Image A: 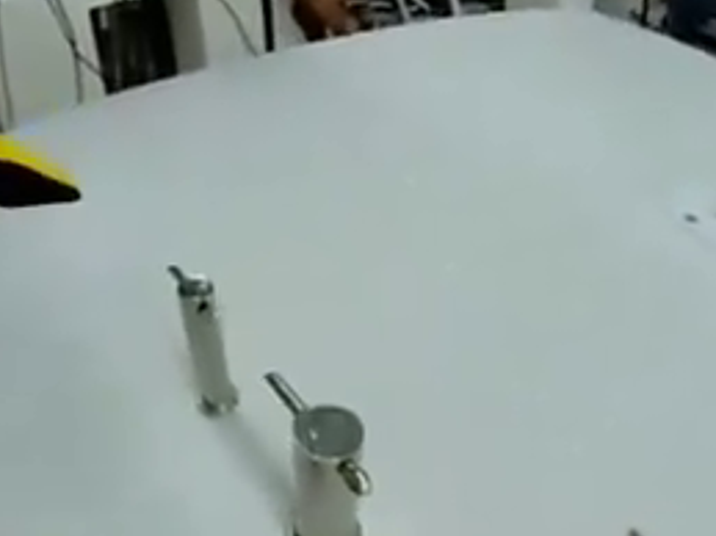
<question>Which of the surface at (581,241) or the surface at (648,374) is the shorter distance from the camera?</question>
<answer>The surface at (648,374)</answer>
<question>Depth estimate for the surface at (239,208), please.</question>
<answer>~14.6 in</answer>
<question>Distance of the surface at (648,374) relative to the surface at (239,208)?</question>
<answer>~10.3 in</answer>
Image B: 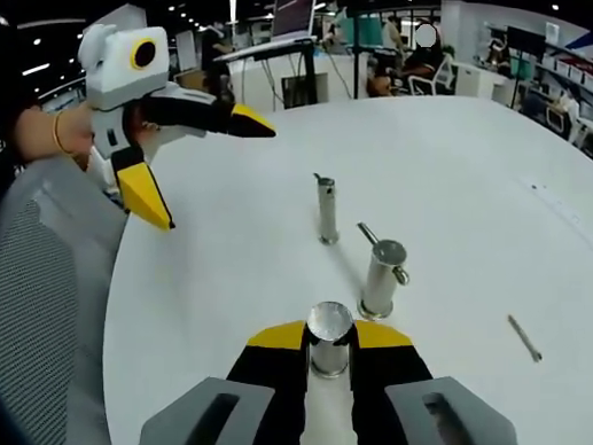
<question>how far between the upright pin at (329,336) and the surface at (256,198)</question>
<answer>~8.4 in</answer>
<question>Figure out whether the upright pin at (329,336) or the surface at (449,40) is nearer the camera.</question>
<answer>The upright pin at (329,336)</answer>
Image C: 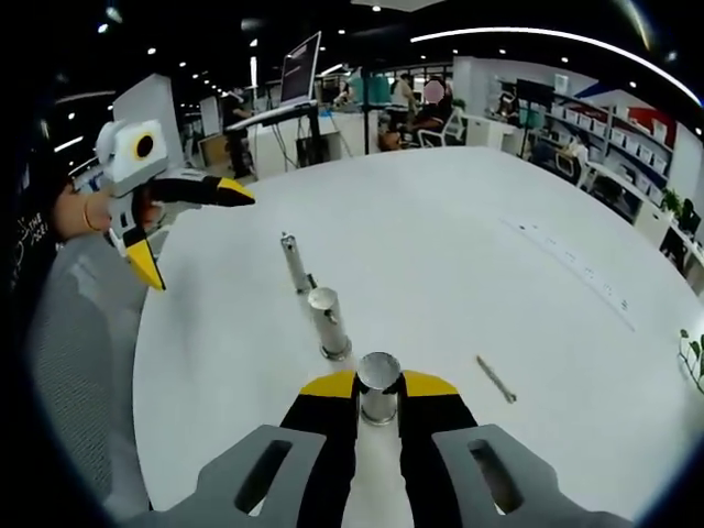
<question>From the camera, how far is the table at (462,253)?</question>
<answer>~10.9 in</answer>
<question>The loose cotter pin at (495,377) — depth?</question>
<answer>~6.1 in</answer>
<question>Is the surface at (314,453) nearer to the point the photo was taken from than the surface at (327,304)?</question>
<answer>Yes</answer>
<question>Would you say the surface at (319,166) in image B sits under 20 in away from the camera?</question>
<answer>Yes</answer>
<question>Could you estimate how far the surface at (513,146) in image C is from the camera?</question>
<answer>~110.0 in</answer>
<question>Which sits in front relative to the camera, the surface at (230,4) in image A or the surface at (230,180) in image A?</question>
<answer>The surface at (230,180) in image A</answer>
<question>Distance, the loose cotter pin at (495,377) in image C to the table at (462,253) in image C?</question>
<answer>~6.4 in</answer>
